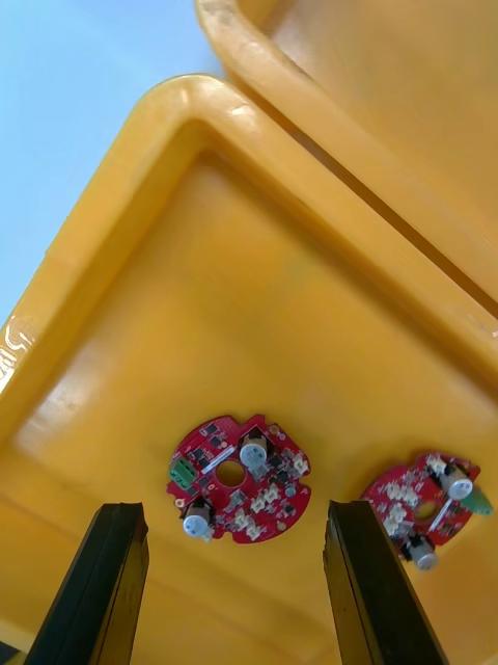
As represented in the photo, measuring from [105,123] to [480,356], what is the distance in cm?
21.5

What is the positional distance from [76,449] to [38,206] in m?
0.154

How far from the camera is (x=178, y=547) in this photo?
293 mm

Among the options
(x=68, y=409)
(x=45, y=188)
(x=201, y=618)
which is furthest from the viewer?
(x=201, y=618)

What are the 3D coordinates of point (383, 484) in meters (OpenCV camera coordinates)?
(0.091, 0.103, 0.257)

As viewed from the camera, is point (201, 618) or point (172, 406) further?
point (201, 618)

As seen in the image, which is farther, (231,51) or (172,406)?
(172,406)

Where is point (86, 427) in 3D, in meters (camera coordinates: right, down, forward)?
(-0.098, 0.068, 0.262)

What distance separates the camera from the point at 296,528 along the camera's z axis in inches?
11.29

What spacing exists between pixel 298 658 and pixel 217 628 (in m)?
0.079

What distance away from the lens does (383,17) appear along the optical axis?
19.1cm

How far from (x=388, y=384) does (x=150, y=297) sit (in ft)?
0.503

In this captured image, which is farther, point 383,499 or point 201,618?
point 201,618

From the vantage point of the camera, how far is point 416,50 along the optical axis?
195 mm

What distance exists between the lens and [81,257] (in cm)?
17.0

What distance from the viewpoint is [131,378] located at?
0.250 metres

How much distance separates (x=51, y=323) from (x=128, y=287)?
57 mm

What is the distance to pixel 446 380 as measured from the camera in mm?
250

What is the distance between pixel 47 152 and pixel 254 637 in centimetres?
37.6

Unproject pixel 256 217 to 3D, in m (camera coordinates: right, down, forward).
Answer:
(0.010, -0.056, 0.220)

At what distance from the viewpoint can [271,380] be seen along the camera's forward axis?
25.0 centimetres

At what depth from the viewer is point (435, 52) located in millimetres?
195

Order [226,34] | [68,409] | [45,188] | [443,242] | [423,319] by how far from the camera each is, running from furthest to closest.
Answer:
[68,409], [423,319], [45,188], [443,242], [226,34]
